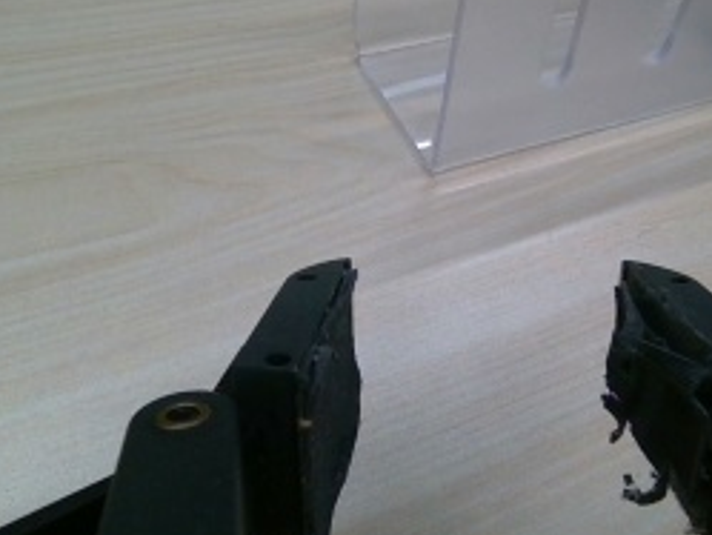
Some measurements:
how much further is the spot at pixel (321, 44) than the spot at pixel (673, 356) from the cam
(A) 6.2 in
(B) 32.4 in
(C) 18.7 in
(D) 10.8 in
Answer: (A)
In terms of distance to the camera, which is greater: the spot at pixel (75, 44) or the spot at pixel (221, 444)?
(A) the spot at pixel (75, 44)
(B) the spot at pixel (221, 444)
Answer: (A)
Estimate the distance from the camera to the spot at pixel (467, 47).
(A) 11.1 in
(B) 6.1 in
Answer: (B)
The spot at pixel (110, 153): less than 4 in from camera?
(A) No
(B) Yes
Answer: (A)
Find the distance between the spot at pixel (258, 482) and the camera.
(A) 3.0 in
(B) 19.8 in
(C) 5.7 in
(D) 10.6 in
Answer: (A)
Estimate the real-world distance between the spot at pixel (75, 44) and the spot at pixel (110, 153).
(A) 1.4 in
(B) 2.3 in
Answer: (B)
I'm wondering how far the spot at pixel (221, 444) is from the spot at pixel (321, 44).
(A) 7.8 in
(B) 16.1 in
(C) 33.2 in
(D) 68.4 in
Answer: (A)
